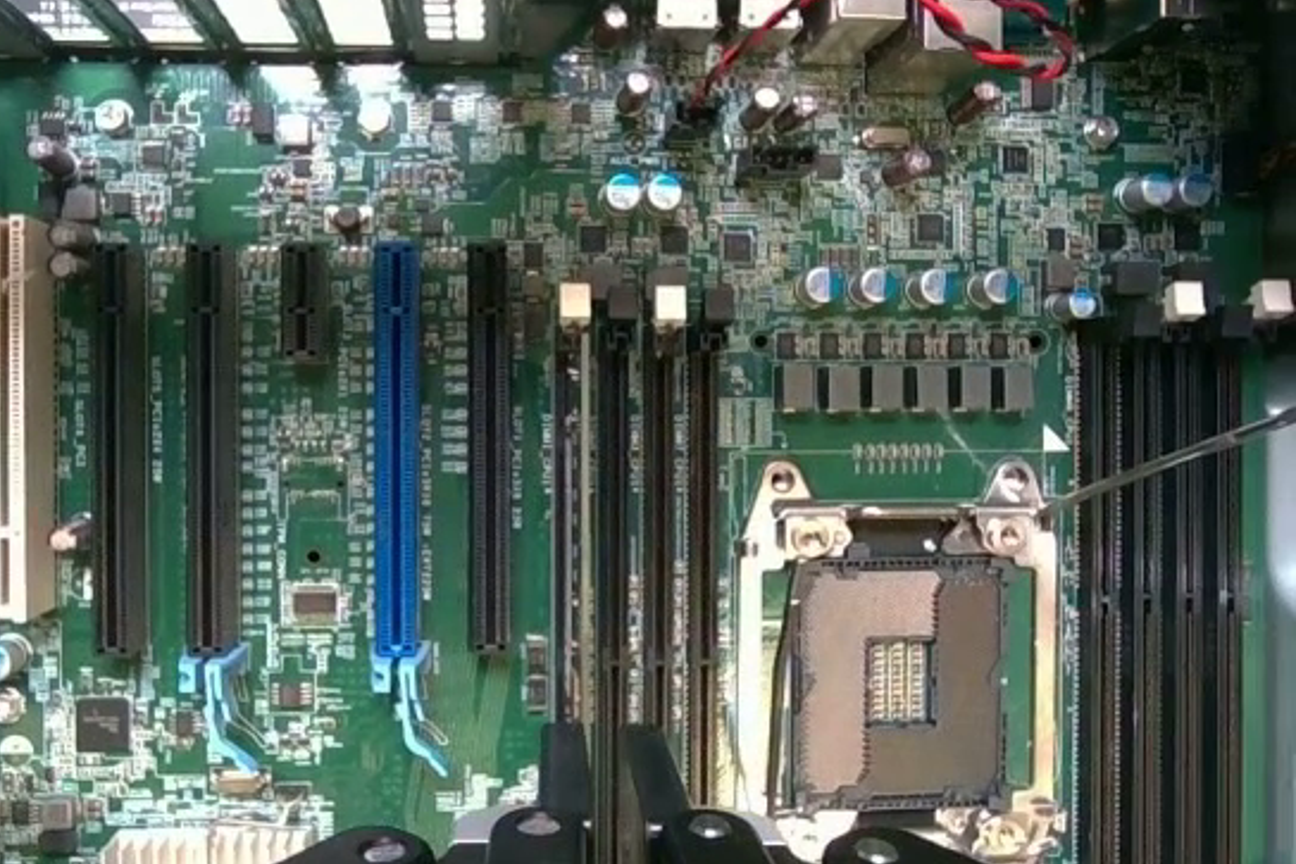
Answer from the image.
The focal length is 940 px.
width of the bare CPU socket in scene (cm): 4.9
the bare CPU socket range from camera (cm): 21.8
